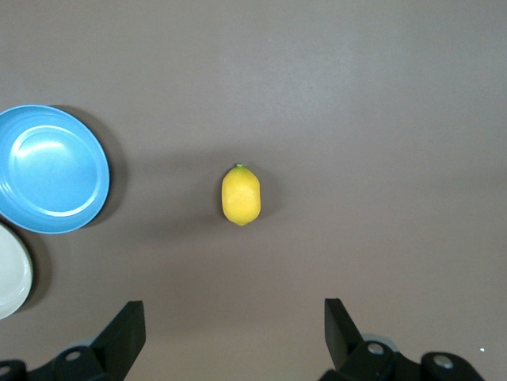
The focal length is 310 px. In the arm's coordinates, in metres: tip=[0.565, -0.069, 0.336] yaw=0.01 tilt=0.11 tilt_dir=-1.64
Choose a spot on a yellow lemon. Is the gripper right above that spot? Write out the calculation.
Yellow lemon: pixel (240, 196)
Where the gripper would land: (247, 190)
Offset right in the image ~ -0.010 m
Offset up in the image ~ -0.009 m
Image right, in the arm's axes = (cos(yaw), sin(yaw)) = (cos(0.01), sin(0.01)) = (1.000, 0.010)
Image up, in the arm's axes = (-sin(yaw), cos(yaw)) = (-0.010, 1.000)
Move = offset right * image right + offset up * image up = -0.010 * (1.000, 0.010) + (-0.009) * (-0.010, 1.000) = (-0.010, -0.009) m
Goal = tip + move = (0.565, -0.069) + (-0.010, -0.009) = (0.555, -0.078) m
Distance to move = sqrt((-0.010)**2 + (-0.009)**2) = 0.013 m
Lined up (within 0.02 m)? 0.013 < 0.02, so yes
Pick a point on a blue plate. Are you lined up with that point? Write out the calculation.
Blue plate: pixel (52, 168)
Where the gripper would land: (247, 190)
Offset right in the image ~ -0.307 m
Offset up in the image ~ 0.029 m
Image right, in the arm's axes = (cos(yaw), sin(yaw)) = (cos(0.01), sin(0.01)) = (1.000, 0.010)
Image up, in the arm's axes = (-sin(yaw), cos(yaw)) = (-0.010, 1.000)
Move = offset right * image right + offset up * image up = -0.307 * (1.000, 0.010) + 0.029 * (-0.010, 1.000) = (-0.307, 0.026) m
Goal = tip + move = (0.565, -0.069) + (-0.307, 0.026) = (0.258, -0.043) m
Distance to move = sqrt((-0.307)**2 + 0.026**2) = 0.308 m
Lined up (within 0.02 m)? 0.308 >= 0.02, so no
